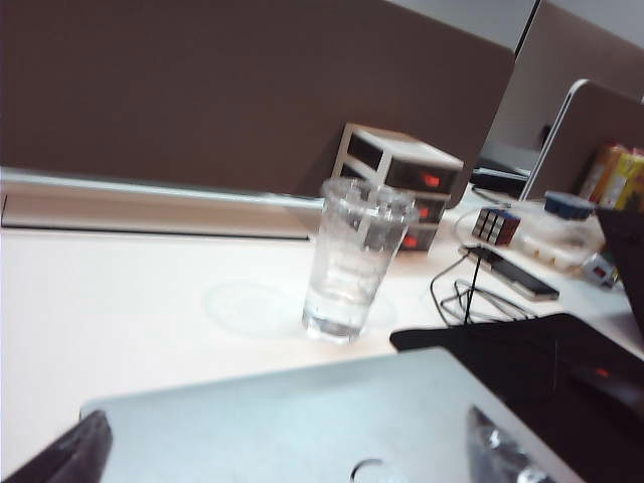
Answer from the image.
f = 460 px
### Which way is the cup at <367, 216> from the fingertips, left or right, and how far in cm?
Right by 3.8 cm

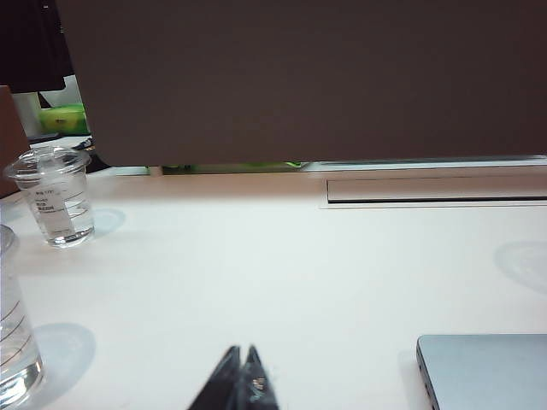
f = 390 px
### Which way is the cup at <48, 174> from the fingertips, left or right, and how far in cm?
Left by 26.0 cm

